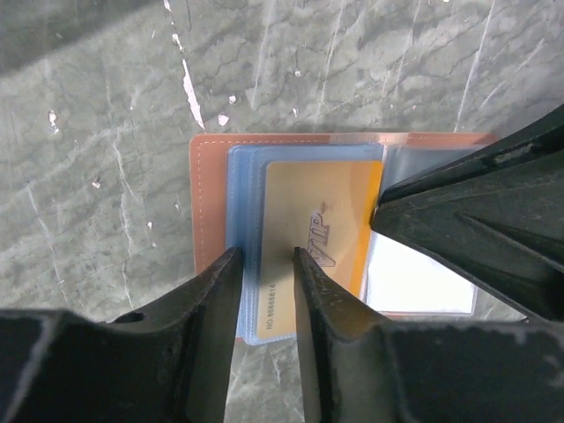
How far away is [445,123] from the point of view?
0.172 meters

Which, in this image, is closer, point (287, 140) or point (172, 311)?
point (172, 311)

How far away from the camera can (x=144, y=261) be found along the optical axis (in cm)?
14.7

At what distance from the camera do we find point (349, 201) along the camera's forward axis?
15.6cm

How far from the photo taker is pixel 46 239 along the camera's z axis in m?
0.131

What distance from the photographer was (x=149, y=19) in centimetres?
11.7

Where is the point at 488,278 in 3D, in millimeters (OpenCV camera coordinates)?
(84, 26, 138)

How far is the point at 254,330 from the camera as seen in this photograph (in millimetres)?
168

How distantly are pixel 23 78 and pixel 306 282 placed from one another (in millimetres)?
113

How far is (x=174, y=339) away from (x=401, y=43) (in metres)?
0.149

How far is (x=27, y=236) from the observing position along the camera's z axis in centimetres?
12.9

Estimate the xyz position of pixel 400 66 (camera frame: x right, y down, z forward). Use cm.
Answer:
(5.3, -6.6, 15.3)

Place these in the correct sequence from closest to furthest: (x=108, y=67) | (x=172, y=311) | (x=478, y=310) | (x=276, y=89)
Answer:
(x=172, y=311)
(x=108, y=67)
(x=276, y=89)
(x=478, y=310)

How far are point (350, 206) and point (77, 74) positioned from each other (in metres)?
0.117

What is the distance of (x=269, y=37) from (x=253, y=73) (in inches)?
0.57

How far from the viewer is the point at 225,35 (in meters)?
0.126

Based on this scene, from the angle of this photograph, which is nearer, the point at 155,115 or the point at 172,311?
the point at 172,311

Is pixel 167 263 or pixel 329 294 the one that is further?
pixel 167 263

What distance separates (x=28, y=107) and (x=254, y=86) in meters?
0.079

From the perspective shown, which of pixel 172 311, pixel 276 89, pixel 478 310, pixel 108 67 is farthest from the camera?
pixel 478 310

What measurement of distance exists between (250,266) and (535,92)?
177mm

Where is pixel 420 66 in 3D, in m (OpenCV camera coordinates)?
(0.064, -0.067, 0.156)

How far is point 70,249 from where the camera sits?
13.5 centimetres
